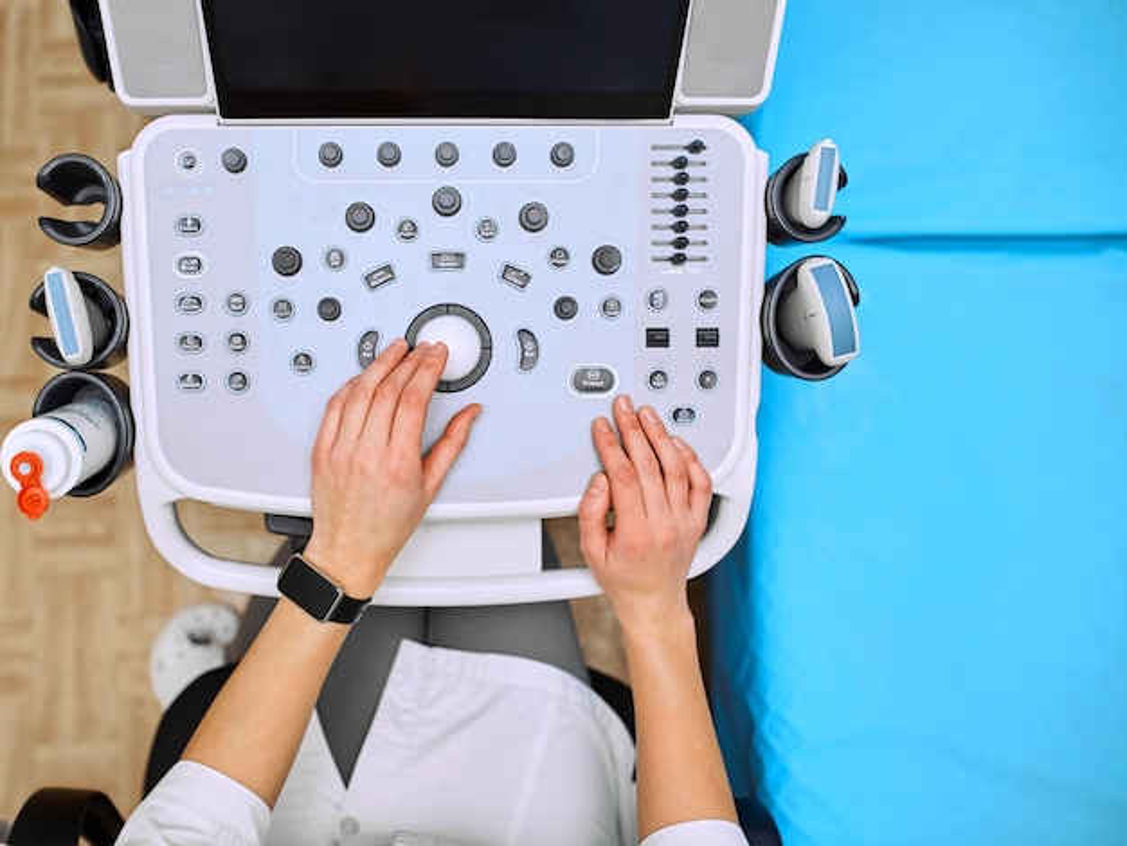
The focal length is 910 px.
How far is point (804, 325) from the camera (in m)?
0.772
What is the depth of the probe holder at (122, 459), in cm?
76.5
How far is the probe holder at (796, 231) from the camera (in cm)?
76.1
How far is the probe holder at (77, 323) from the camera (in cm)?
75.5
